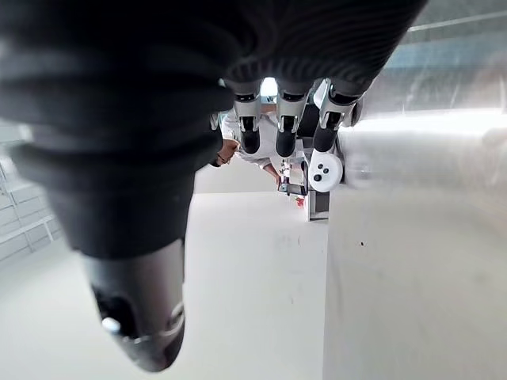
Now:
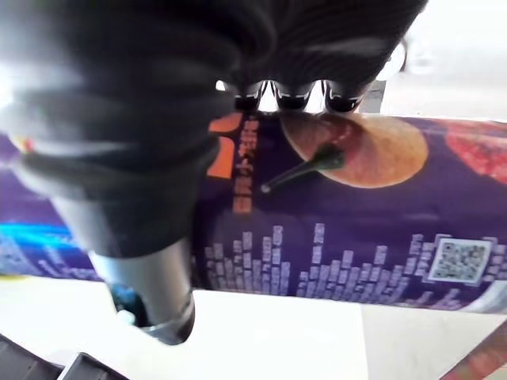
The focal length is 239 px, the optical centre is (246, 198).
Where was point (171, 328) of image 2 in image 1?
on the gripper
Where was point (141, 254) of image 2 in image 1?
on the gripper
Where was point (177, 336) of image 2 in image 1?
on the gripper
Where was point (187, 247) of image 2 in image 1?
on the gripper
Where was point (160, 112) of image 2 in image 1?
on the gripper
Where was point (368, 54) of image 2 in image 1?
on the gripper
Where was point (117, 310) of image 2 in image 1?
on the gripper
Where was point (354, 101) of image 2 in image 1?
on the gripper
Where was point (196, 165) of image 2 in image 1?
on the gripper
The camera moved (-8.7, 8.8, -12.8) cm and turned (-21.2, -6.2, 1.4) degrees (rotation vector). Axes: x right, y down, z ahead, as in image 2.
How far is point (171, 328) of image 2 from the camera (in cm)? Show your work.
Same point in image 1: it moves with the camera, so can't triangulate
Depth by eye: about 7.7 cm
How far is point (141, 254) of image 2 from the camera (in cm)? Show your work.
Same point in image 1: it moves with the camera, so can't triangulate
Depth by eye: about 6.1 cm
